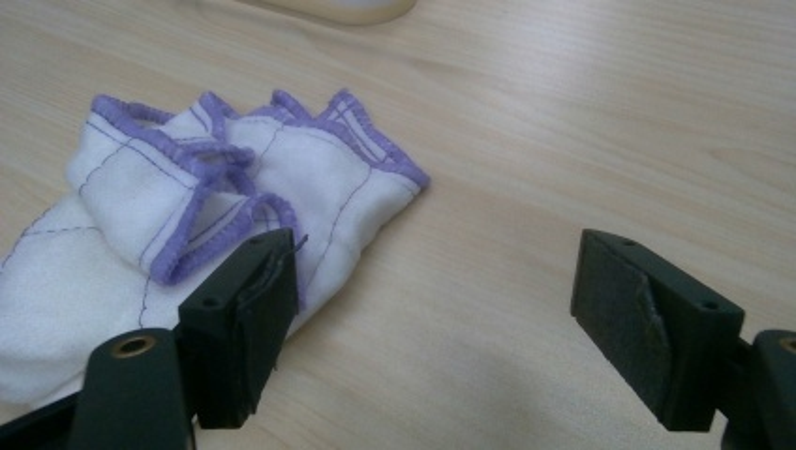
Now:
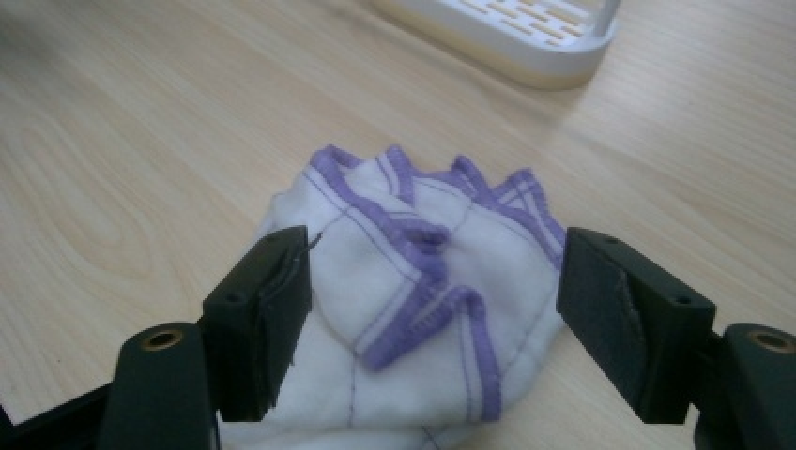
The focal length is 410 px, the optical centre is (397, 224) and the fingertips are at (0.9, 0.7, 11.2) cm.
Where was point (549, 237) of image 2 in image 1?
[370, 144]
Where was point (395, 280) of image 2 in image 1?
[178, 193]
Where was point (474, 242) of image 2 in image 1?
[280, 156]
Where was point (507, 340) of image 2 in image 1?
[317, 235]
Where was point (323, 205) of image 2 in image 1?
[104, 143]
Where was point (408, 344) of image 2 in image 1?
[205, 254]
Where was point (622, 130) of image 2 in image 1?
[442, 45]
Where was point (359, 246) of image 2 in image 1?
[139, 171]
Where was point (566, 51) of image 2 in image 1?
out of view
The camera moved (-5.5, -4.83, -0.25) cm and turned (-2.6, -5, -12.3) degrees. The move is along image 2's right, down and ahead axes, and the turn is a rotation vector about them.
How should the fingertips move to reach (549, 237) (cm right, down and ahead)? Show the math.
In image 1: (370, 144)
Lens distortion: small
Corrected for the turn = (370, 144) rotated by (2.6, 5, 12.3) degrees = (425, 125)
Disparity in x = 425 - 549 = -124 px
Pixels from centre = 425 - 397 = 28 px
Depth = (focal length · move right - pixels from centre · move ahead) / disparity = (410 · (-5.5) - 28 · (-0.25)) / (-124) = (-2255 - (-7)) / (-124) = -2248 / (-124) = 18.1 cm
Right of the camera = (x - centre x) · depth / focal length = (549 - 397) · 18.1 / 410 = 6.7 cm
Down from the camera = (y - centre y) · depth / focal length = (237 - 224) · 18.1 / 410 = 0.6 cm
Offset = (right, down, depth) - fingertips = (6.7, 0.6, 18.1) - (0.9, 0.7, 11.2) = (5.8, -0.1, 6.9) cm
Would the fingertips close on that exact spot? no
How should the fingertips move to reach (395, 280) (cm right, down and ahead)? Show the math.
In image 1: (178, 193)
Lens distortion: small
Corrected for the turn = (178, 193) rotated by (2.6, 5, 12.3) degrees = (233, 135)
Disparity in x = 233 - 395 = -162 px
Pixels from centre = 233 - 397 = -164 px
Depth = (focal length · move right - pixels from centre · move ahead) / disparity = (410 · (-5.5) - (-164) · (-0.25)) / (-162) = (-2255 - 41) / (-162) = -2296 / (-162) = 14.2 cm
Right of the camera = (x - centre x) · depth / focal length = (395 - 397) · 14.2 / 410 = -0.1 cm
Down from the camera = (y - centre y) · depth / focal length = (280 - 224) · 14.2 / 410 = 1.9 cm
Offset = (right, down, depth) - fingertips = (-0.1, 1.9, 14.2) - (0.9, 0.7, 11.2) = (-1.0, 1.2, 3.0) cm
Would the fingertips close on that exact spot? no
